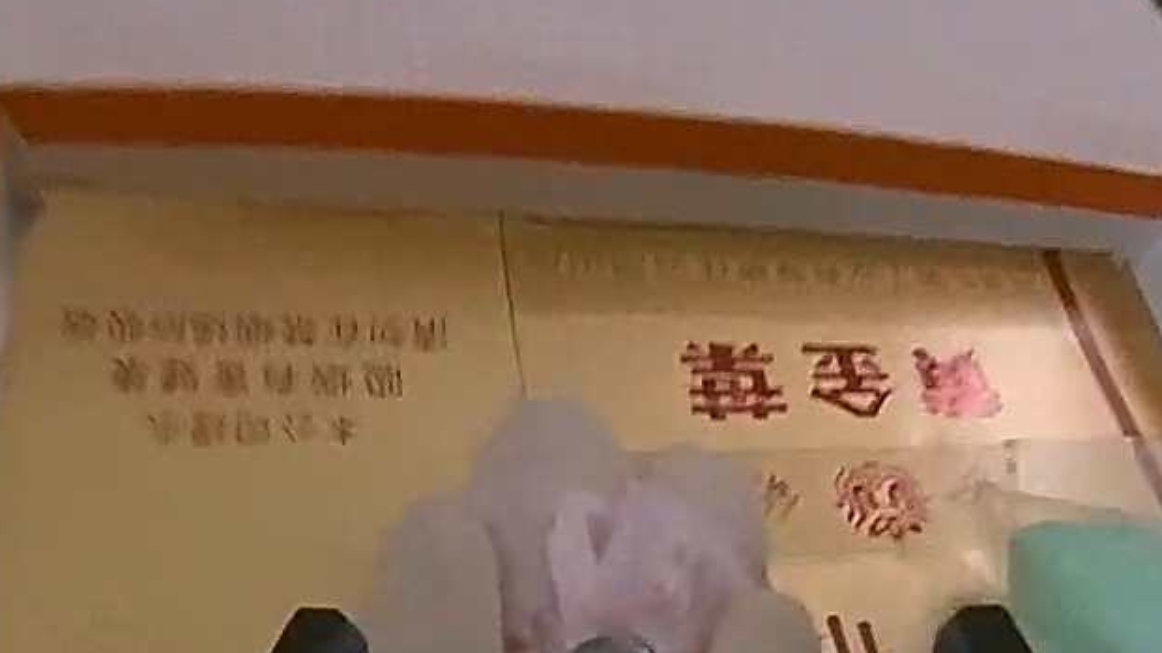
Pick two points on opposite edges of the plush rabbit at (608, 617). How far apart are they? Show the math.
Physical span ≈ 6.5 cm
Edges: (371, 600), (815, 633)
Apparent span = √((815 - 371)² + (633 - 600)²) = 445 px
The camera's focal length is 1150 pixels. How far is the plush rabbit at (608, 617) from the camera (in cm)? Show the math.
Depth = focal length × physical span / apparent span = 1150 × 6.5 / 445 = 16.8 cm
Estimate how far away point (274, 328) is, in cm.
21.6
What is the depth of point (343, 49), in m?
0.282
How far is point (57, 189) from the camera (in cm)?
21.3
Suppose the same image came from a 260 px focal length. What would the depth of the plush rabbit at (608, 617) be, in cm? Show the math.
Depth = focal length × physical span / apparent span = 260 × 6.5 / 445 = 3.8 cm
